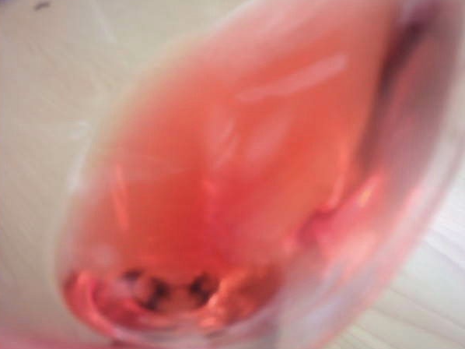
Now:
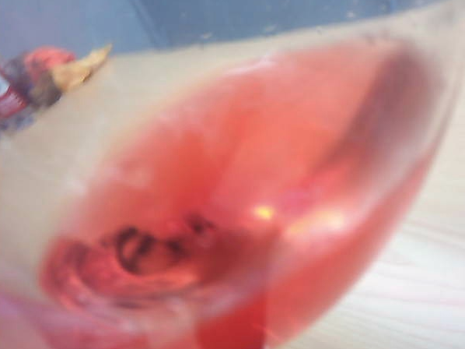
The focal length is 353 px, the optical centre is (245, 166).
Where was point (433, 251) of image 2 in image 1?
[426, 258]
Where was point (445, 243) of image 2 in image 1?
[442, 252]
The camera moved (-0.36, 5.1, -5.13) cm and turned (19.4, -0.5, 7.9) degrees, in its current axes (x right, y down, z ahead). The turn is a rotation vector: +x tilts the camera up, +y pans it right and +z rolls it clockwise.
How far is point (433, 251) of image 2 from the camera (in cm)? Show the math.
In image 1: (426, 258)
Lens distortion: small
Corrected for the turn = (426, 258) rotated by (-19.4, 0.5, -7.9) degrees = (480, 372)
Shift in y = 372 - 251 = 121 px
Pixels from centre = 372 - 166 = 206 px
Depth = (focal length · move down - pixels from centre · move ahead) / shift = (353 · 5.1 - 206 · (-5.13)) / 121 = (1800.3 - (-1056.78)) / 121 = 2857.08 / 121 = 23.6 cm
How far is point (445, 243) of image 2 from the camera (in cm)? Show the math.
In image 1: (442, 252)
Lens distortion: small
Corrected for the turn = (442, 252) rotated by (-19.4, 0.5, -7.9) degrees = (495, 361)
Shift in y = 361 - 243 = 118 px
Pixels from centre = 361 - 166 = 195 px
Depth = (focal length · move down - pixels from centre · move ahead) / shift = (353 · 5.1 - 195 · (-5.13)) / 118 = (1800.3 - (-1000.35)) / 118 = 2800.65 / 118 = 23.7 cm
